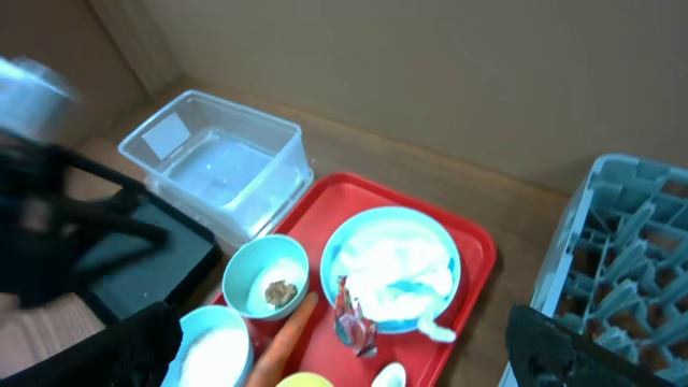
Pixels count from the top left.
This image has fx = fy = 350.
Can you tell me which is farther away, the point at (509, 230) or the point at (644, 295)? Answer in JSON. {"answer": "point at (509, 230)"}
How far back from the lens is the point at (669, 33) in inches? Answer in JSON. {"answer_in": 12.4}
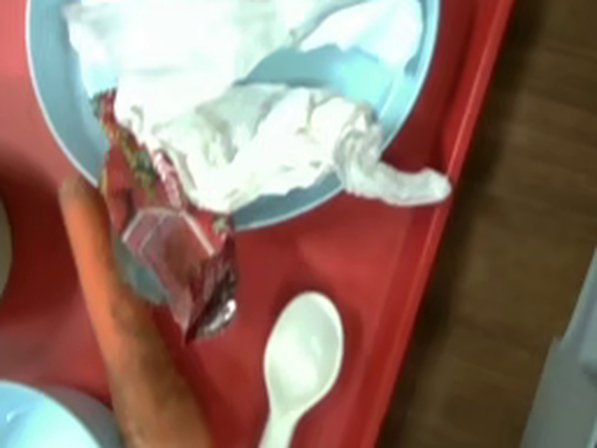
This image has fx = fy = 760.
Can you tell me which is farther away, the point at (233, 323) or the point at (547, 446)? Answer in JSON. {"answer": "point at (233, 323)"}
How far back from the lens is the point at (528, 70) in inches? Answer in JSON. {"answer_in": 12.2}
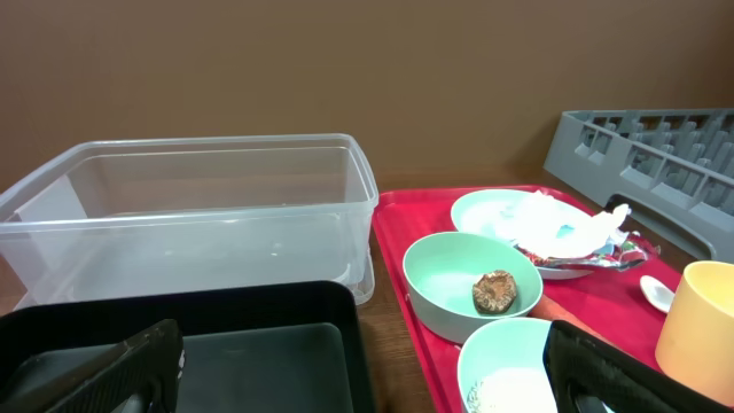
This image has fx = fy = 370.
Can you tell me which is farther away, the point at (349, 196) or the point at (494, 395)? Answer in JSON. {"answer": "point at (349, 196)"}
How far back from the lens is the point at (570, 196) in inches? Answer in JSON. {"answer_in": 21.1}
